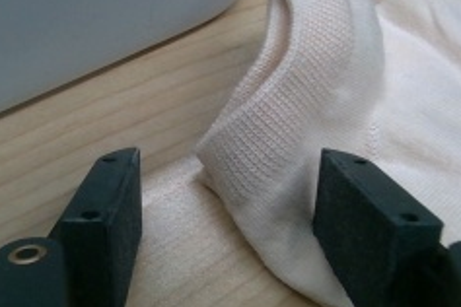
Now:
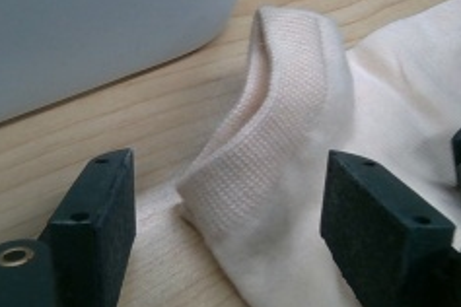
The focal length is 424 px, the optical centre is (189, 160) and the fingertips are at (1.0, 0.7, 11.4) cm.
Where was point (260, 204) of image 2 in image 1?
[283, 167]
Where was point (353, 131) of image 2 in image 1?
[383, 88]
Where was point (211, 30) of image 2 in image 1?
out of view
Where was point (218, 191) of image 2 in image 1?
[238, 154]
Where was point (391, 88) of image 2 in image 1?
[424, 41]
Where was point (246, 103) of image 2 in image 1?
[266, 60]
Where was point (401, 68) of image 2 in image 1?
[435, 18]
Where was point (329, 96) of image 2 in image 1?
[356, 49]
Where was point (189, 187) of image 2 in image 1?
[208, 151]
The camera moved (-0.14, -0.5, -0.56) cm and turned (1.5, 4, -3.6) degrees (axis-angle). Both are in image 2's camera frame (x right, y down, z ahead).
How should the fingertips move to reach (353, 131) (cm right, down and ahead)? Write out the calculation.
Match in image 1: (383, 88)
Lens distortion: small
Without the rotation = (383, 88) rotated by (-1.5, -4, 3.6) degrees = (351, 112)
Shift in y = 112 − 131 = -19 px
Pixels from centre = 112 − 160 = -48 px
Depth = (focal length × move down − pixels from centre × move ahead) / shift = (424 × (-0.5) − (-48) × (-0.56)) / (-19) = (-212 − 26.88) / (-19) = -238.88 / (-19) = 12.6 cm
Right of the camera = (x − centre x) × depth / focal length = (353 − 189) × 12.6 / 424 = 4.9 cm
Down from the camera = (y − centre y) × depth / focal length = (131 − 160) × 12.6 / 424 = -0.9 cm
Offset = (right, down, depth) − fingertips = (4.9, -0.9, 12.6) − (1.0, 0.7, 11.4) = (3.9, -1.6, 1.2) cm
Is that point where the fingertips would close? no
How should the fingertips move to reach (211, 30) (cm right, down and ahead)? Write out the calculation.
Match in image 1: out of view, so can't triangulate
Depth by eye ≈ 15.0 cm
Right of the camera = (x − centre x) × depth / focal length = (211 − 189) × 15.0 / 424 = 0.8 cm
Down from the camera = (y − centre y) × depth / focal length = (30 − 160) × 15.0 / 424 = -4.6 cm
Offset = (right, down, depth) − fingertips = (0.8, -4.6, 15.0) − (1.0, 0.7, 11.4) = (-0.2, -5.3, 3.6) cm
Is that point where the fingertips would close? no
